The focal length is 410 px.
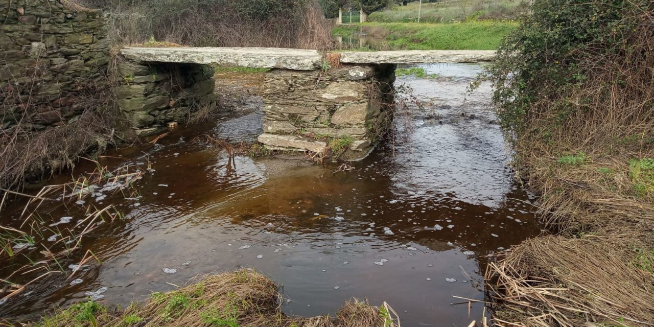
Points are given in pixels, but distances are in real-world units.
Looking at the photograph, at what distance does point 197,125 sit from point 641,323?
28.2ft

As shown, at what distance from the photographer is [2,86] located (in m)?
6.41

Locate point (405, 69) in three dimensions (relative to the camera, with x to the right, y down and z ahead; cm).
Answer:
(297, -355, 1569)

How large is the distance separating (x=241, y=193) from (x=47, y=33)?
452 centimetres

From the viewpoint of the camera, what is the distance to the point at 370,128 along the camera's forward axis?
7.54 meters

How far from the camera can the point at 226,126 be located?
30.8 feet

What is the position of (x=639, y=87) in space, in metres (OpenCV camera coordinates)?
(4.09, -1.00, 5.43)

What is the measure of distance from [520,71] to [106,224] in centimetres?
602

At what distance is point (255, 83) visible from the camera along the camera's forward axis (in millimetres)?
13867

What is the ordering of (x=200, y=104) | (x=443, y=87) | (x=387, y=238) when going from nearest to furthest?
(x=387, y=238) → (x=200, y=104) → (x=443, y=87)

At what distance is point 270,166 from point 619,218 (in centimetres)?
495

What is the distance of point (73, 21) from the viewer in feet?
24.6

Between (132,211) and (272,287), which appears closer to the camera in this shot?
(272,287)

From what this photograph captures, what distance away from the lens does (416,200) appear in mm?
5758

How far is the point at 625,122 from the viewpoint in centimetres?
550

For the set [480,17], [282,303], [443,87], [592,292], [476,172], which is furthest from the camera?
[480,17]

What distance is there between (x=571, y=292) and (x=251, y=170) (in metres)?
4.96

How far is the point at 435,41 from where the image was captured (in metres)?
21.5

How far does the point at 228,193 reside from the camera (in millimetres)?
6105

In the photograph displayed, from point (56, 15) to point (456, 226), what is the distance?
24.3ft

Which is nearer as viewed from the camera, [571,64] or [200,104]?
[571,64]

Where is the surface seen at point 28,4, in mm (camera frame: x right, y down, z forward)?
(-4838, -2578, 6711)

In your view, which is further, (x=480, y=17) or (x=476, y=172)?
(x=480, y=17)
